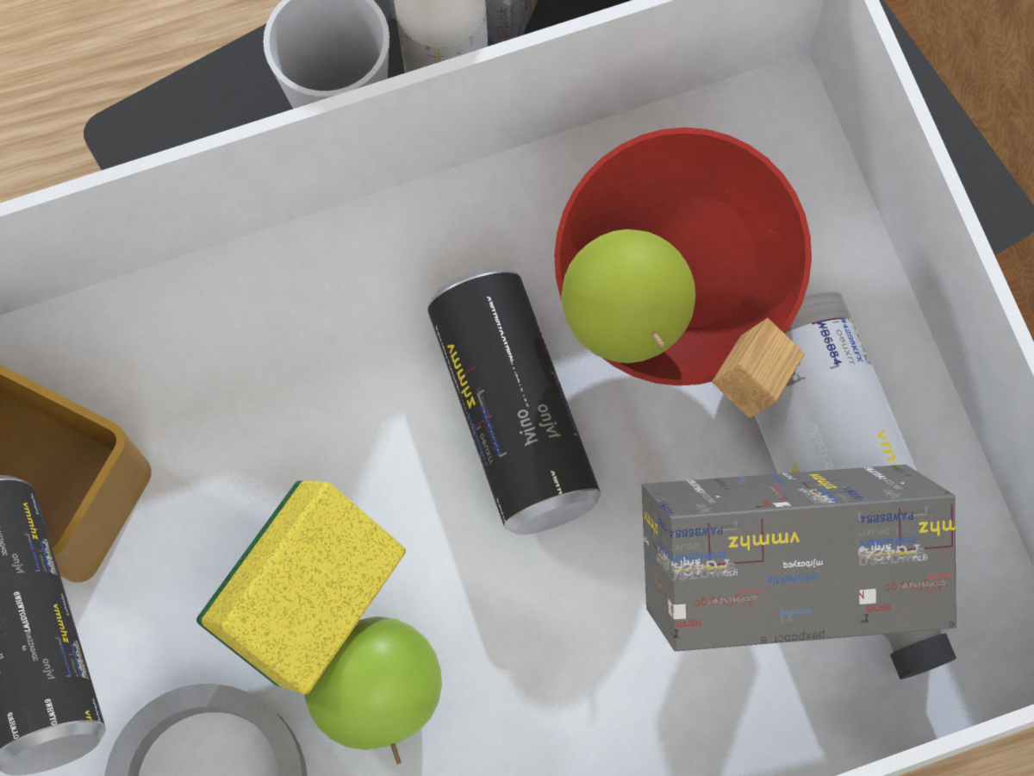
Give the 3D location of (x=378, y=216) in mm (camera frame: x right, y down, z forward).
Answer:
(-77, -96, 1036)

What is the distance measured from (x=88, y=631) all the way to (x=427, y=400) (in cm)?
21.6

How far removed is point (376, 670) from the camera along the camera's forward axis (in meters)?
0.895

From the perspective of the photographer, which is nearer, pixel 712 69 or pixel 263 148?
pixel 263 148

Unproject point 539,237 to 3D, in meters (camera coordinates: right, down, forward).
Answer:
(0.013, -0.084, 1.032)

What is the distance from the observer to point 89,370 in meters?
1.012

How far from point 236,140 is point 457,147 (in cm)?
14.4

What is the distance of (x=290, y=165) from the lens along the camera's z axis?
97.1 cm

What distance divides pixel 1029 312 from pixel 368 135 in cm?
111.6

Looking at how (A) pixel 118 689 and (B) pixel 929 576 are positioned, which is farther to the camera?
(A) pixel 118 689

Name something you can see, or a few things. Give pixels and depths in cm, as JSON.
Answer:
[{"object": "sponge", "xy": [302, 585], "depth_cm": 88.6}, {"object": "box", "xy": [799, 556], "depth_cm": 83.2}]

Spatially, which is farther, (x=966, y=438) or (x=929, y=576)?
(x=966, y=438)

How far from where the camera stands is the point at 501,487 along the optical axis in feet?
3.110

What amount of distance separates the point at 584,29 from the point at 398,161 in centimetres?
13.5

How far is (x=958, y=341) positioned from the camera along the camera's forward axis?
97.3 centimetres

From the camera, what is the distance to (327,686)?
90.0 cm

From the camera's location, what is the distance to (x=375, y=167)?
100.9 centimetres

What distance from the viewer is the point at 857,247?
102.8 cm
